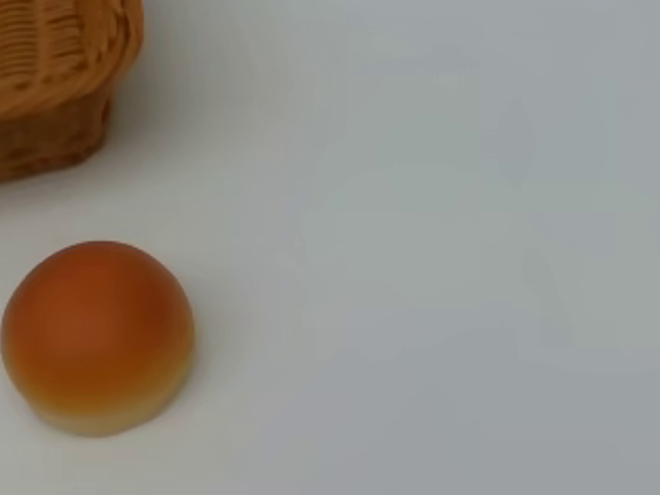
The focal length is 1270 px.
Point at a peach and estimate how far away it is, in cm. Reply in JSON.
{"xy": [98, 335], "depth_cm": 43.7}
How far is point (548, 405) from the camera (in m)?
0.455
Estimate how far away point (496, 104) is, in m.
0.573
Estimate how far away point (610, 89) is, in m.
0.573
